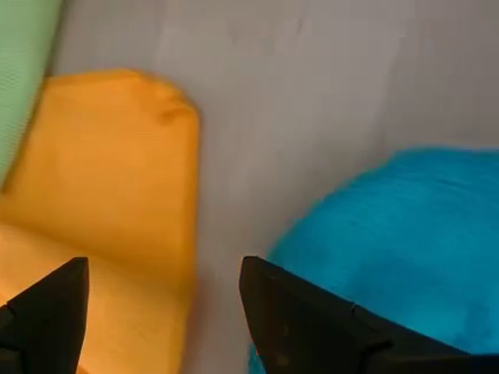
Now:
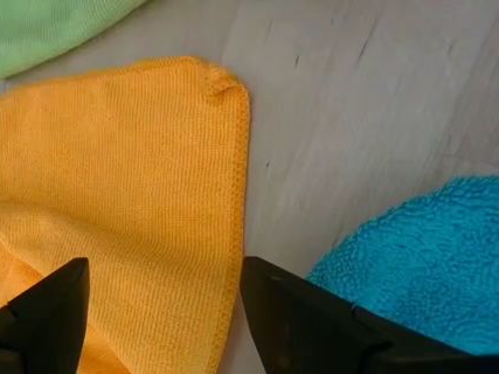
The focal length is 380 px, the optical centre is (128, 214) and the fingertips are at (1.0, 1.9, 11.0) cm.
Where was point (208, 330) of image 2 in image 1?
[168, 334]
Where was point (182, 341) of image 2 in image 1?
[143, 347]
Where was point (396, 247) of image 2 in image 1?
[348, 224]
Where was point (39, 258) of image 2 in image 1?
out of view
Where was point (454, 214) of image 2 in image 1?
[398, 187]
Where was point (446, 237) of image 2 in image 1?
[394, 211]
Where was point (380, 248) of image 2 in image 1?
[332, 227]
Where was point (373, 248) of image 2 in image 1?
[325, 227]
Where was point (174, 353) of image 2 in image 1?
[137, 359]
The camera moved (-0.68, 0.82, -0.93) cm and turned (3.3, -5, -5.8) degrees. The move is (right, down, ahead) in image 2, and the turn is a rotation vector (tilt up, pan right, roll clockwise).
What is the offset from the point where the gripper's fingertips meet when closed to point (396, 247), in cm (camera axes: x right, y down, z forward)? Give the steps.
Same point in image 1: (348, 224)
Lens distortion: small
Without the rotation = (348, 224) rotated by (-3.3, 5, 5.8) degrees = (393, 273)
Shift in y = 273 - 247 = 26 px
Pixels from centre = 273 - 214 = 59 px
Depth = (focal length × move down - pixels from centre × move ahead) / shift = (380 × 0.82 - 59 × (-0.93)) / 26 = (311.6 - (-54.87)) / 26 = 366.47 / 26 = 14.1 cm
Right of the camera ≈ 10.1 cm
Down from the camera ≈ 1.2 cm
Offset = (right, down, depth) - fingertips = (10.1, 1.2, 14.1) - (1.0, 1.9, 11.0) = (9.1, -0.7, 3.1) cm
Would the fingertips close on that exact spot? no
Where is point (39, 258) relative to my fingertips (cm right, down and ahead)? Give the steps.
Same point in image 1: out of view, so can't triangulate
Depth by eye ≈ 20.6 cm
Right of the camera = (x - centre x) × depth / focal length = (39 - 128) × 20.6 / 380 = -4.8 cm
Down from the camera = (y - centre y) × depth / focal length = (258 - 214) × 20.6 / 380 = 2.4 cm
Offset = (right, down, depth) - fingertips = (-4.8, 2.4, 20.6) - (1.0, 1.9, 11.0) = (-5.8, 0.5, 9.6) cm
Would the fingertips close on that exact spot? no
